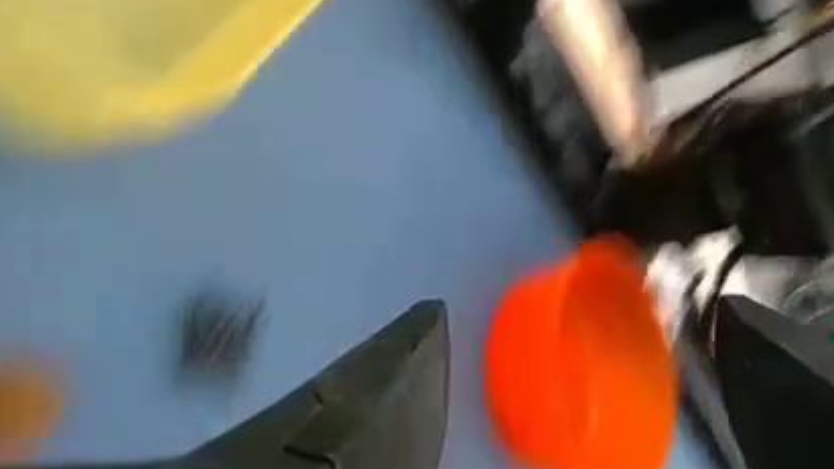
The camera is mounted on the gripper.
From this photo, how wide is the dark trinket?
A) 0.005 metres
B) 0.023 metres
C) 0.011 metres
B
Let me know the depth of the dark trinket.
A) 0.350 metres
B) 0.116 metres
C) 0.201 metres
C
